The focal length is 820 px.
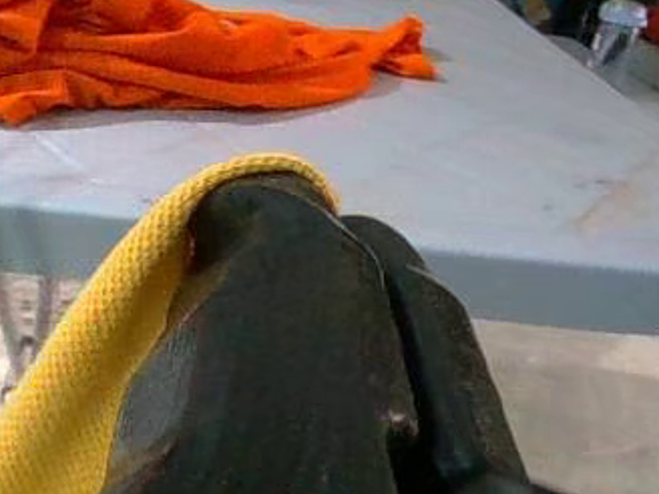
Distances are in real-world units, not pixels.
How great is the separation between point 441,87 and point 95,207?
0.376 m

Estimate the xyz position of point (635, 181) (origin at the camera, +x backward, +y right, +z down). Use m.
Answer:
(-0.511, 0.183, -0.040)

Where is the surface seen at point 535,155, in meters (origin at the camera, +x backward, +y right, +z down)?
(-0.530, 0.129, -0.059)

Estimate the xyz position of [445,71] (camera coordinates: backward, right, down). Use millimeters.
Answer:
(-706, 97, -153)

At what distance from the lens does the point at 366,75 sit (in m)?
0.631

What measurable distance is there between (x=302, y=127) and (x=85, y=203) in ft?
0.649

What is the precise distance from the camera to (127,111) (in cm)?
48.7

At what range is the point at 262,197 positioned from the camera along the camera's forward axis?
0.086 metres

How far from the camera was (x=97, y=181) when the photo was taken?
0.385 m

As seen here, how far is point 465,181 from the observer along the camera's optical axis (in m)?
0.470

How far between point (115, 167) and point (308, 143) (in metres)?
0.139

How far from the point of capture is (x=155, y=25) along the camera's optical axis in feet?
1.735

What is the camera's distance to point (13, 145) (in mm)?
409

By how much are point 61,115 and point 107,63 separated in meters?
0.046

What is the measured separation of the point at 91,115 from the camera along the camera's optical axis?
0.471m

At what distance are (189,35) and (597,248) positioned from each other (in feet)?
0.907

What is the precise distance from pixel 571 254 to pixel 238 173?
1.097ft

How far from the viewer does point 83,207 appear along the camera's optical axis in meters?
0.357
